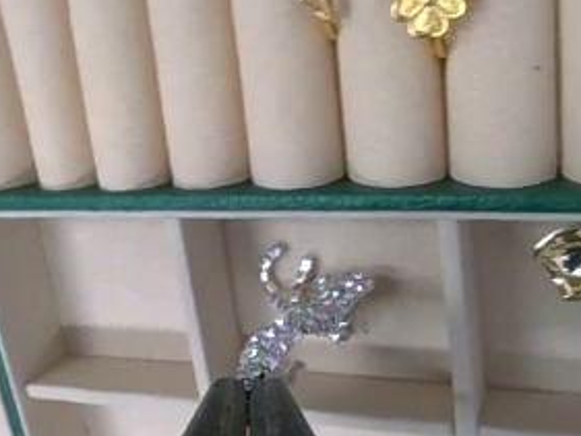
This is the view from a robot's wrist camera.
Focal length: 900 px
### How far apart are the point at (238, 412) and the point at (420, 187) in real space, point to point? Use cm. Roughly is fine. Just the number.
5

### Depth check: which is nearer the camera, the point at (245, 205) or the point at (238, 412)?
point at (238, 412)

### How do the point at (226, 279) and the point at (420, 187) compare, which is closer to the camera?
point at (420, 187)

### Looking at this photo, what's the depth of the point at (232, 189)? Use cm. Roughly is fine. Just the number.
15

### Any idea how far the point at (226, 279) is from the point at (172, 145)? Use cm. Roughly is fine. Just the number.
3

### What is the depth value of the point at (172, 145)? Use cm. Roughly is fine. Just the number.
16

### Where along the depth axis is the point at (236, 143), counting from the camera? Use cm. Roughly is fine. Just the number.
15

